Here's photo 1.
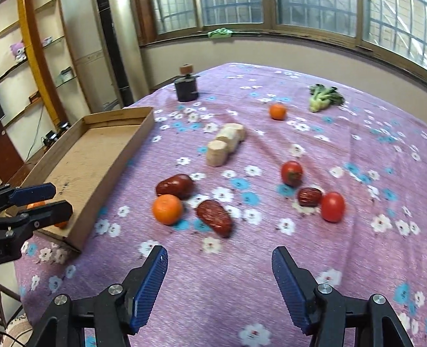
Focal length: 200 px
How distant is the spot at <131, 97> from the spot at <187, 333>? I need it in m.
2.123 meters.

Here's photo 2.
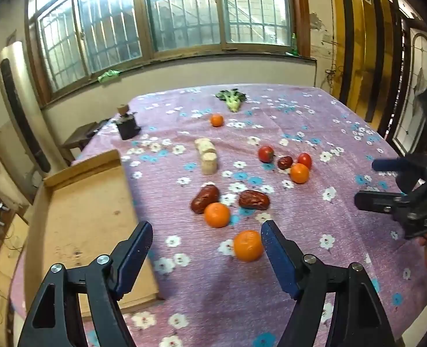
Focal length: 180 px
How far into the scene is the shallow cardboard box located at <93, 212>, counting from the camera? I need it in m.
0.248 meters.

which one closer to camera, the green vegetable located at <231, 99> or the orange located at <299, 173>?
The orange.

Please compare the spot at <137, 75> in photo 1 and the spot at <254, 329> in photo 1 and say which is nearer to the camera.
The spot at <254, 329> in photo 1.

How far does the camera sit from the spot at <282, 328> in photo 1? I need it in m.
0.123 meters.

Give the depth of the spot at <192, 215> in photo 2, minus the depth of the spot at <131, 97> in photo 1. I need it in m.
-1.611 meters.

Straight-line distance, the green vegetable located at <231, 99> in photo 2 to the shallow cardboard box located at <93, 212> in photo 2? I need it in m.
0.483 meters.

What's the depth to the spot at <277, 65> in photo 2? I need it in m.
1.181 meters.

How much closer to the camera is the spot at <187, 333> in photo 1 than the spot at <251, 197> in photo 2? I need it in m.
0.107 meters.

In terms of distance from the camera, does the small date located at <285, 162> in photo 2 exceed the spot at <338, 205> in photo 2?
Yes.

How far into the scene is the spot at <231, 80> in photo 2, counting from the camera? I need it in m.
1.279 meters.

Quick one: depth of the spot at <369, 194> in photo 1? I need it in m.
0.196 meters.

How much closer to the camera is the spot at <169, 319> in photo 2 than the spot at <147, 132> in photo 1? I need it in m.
0.238 meters.

